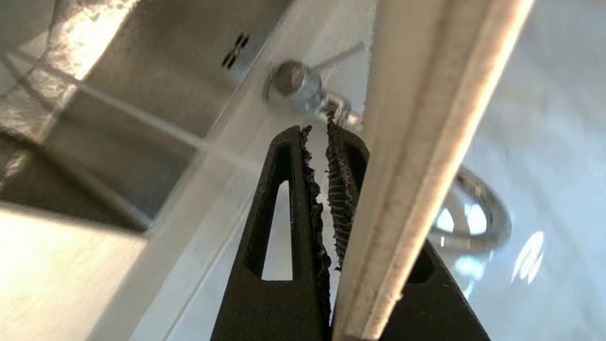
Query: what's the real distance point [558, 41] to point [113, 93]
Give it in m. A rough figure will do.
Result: 0.62 meters
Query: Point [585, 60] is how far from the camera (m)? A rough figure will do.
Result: 0.64 meters
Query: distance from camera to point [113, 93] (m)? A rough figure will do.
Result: 0.58 meters
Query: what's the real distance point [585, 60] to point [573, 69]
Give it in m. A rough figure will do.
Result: 0.02 meters
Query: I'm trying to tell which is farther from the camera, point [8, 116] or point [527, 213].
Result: point [527, 213]
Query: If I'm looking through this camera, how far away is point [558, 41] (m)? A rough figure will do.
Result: 0.65 meters
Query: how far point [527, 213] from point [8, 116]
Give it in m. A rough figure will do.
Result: 0.65 meters
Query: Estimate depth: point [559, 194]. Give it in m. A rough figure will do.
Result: 0.60 meters
